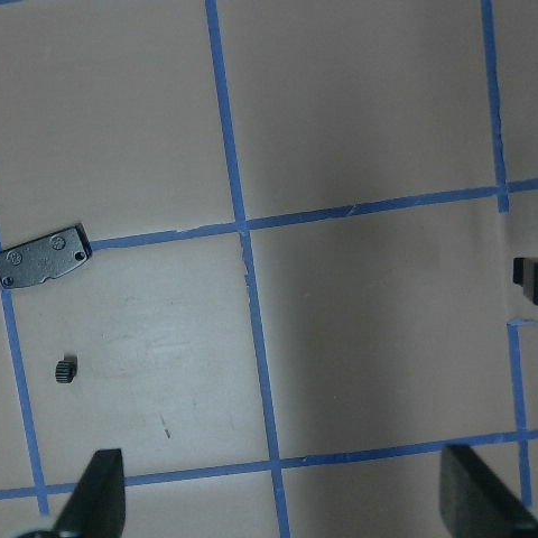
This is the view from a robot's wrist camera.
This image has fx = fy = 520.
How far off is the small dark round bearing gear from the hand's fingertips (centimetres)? 38.6 centimetres
